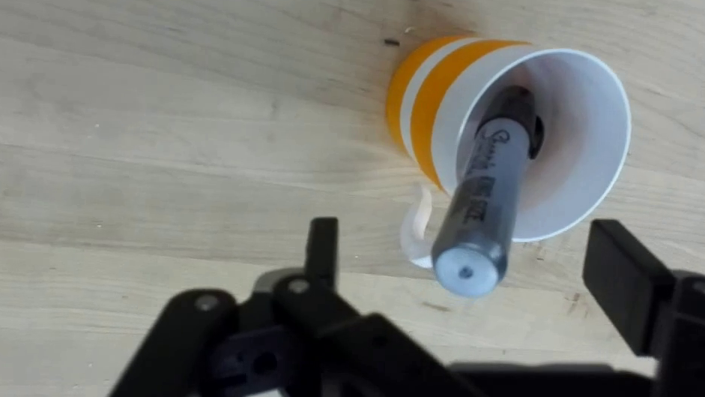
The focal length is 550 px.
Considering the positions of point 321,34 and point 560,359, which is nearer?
point 321,34

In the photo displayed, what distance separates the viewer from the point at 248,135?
247mm

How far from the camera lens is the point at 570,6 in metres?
0.267

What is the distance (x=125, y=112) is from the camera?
0.229 metres

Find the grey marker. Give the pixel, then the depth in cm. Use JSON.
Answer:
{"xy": [487, 190], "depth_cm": 16.3}

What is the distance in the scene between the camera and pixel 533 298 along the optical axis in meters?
0.329

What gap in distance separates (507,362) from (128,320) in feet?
0.726

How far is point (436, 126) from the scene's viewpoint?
0.199m

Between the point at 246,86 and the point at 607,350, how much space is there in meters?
0.290

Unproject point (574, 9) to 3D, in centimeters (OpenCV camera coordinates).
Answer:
(11.0, -9.4, 26.8)

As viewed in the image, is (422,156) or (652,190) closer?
(422,156)

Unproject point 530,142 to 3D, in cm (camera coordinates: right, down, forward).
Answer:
(7.0, -2.2, 21.5)

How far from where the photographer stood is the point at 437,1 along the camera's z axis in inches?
9.77

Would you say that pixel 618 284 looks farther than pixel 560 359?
No

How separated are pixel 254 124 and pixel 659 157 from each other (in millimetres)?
235

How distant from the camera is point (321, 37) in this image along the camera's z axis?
0.240 metres

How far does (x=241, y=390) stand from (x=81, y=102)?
15.8 centimetres

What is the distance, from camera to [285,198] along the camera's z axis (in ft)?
0.859
